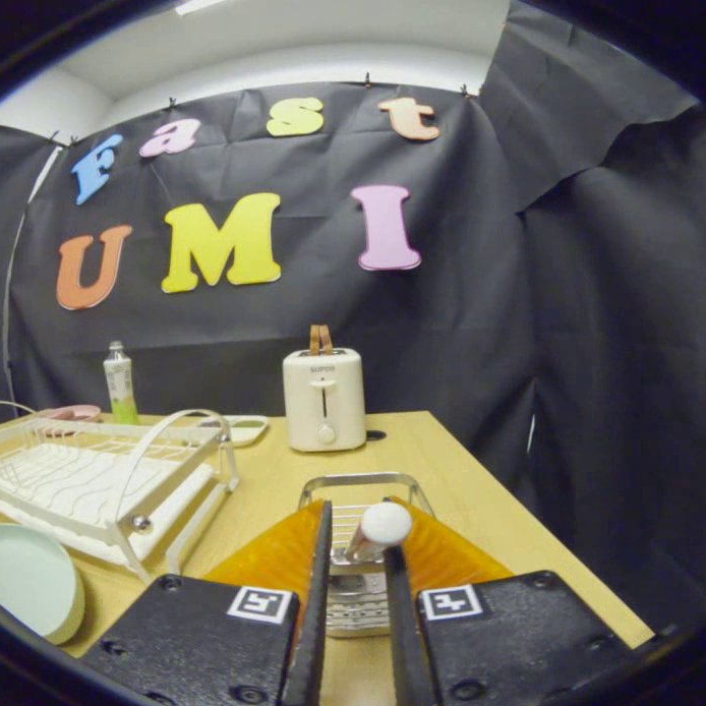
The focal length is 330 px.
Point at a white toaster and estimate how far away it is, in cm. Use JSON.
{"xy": [322, 377], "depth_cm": 47.7}
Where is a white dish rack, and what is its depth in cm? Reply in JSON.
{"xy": [92, 481], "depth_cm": 28.9}
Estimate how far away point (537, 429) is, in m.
0.80
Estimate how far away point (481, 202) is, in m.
0.81
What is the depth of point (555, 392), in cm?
71.5
